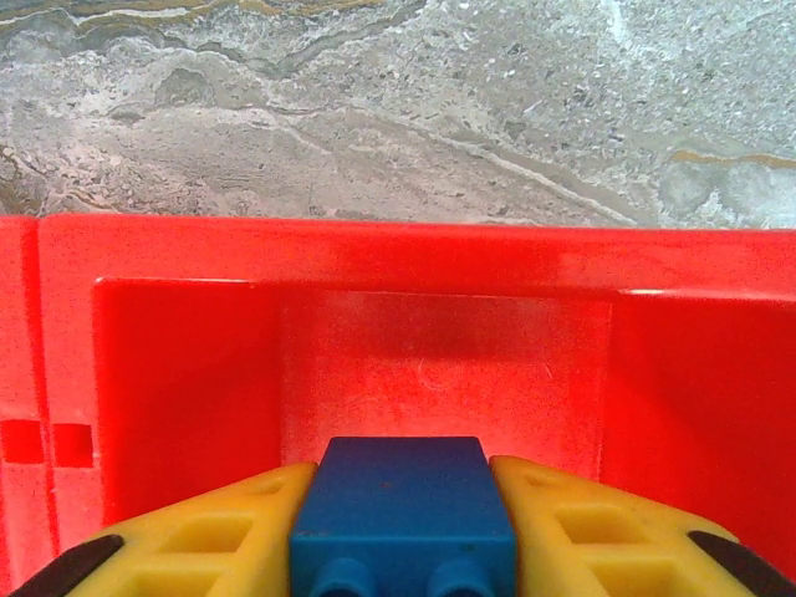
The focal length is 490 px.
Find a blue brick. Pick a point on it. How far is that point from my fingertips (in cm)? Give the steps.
Where the fingertips would meet: pixel (405, 483), depth ≈ 9.3 cm
Blue brick: pixel (404, 504), depth ≈ 7.4 cm
Ahead = object depth - fingertip depth = 7.4 - 9.3 = -1.9 cm
Right of the fingertips ≈ 0.0 cm
Down from the fingertips ≈ -0.4 cm
Straight-line distance = √(ahead² + right² + down²) = √((-1.9)² + 0.0² + (-0.4)²) = 1.9 cm
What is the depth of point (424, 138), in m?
0.14
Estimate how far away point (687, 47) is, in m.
0.13
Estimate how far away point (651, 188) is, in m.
0.14
